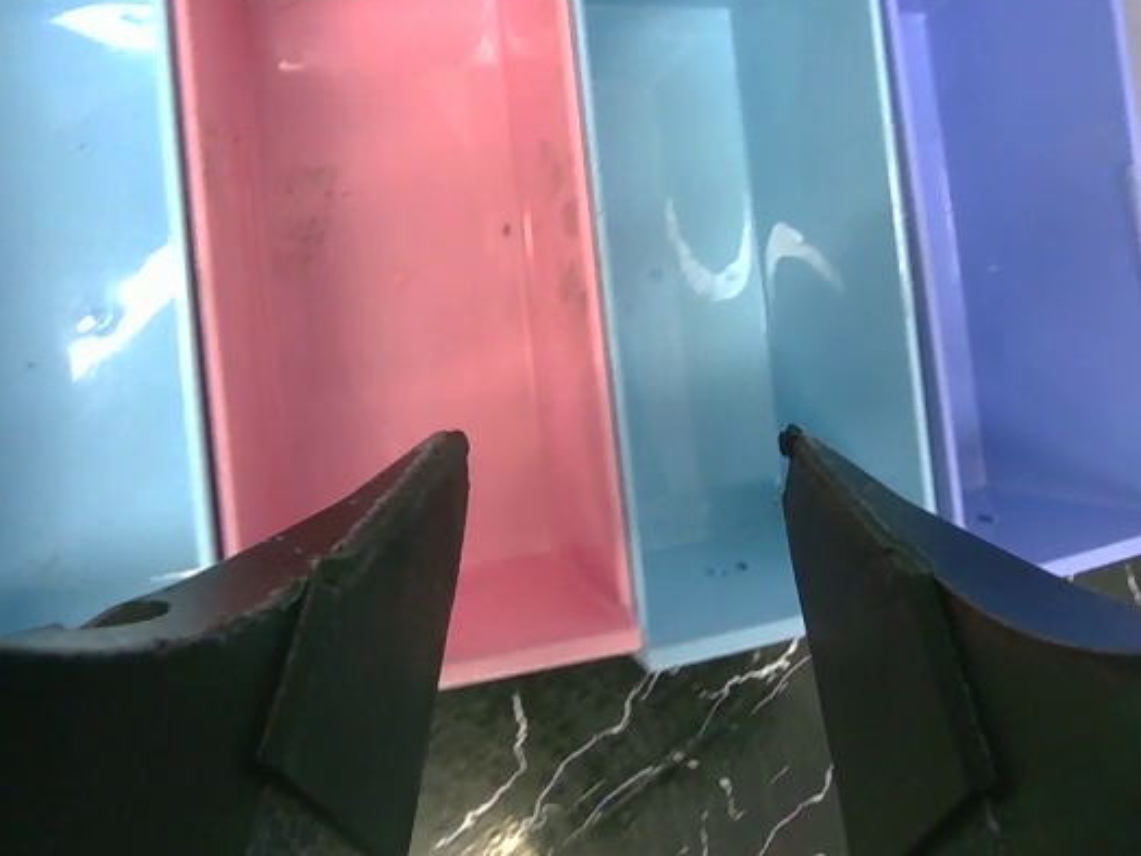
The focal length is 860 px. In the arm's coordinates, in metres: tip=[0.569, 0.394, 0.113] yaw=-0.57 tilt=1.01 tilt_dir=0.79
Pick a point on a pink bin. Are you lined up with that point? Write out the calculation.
Pink bin: pixel (395, 255)
Spot straight below the gripper: (518, 445)
Gap right in the image ≈ -0.034 m
Gap up in the image ≈ 0.051 m
Image right, in the arm's axes = (cos(yaw), sin(yaw)) = (cos(-0.57), sin(-0.57)) = (0.842, -0.540)
Image up, in the arm's axes = (-sin(yaw), cos(yaw)) = (0.540, 0.842)
Move = gap right × image right + gap up × image up = -0.034 × (0.842, -0.540) + 0.051 × (0.540, 0.842) = (-0.001, 0.061) m
Goal = tip + move = (0.569, 0.394) + (-0.001, 0.061) = (0.568, 0.455) m
Length of the move = √((-0.001)² + 0.061²) = 0.061 m
Lined up (within 0.02 m)? 0.061 ≥ 0.02, so no
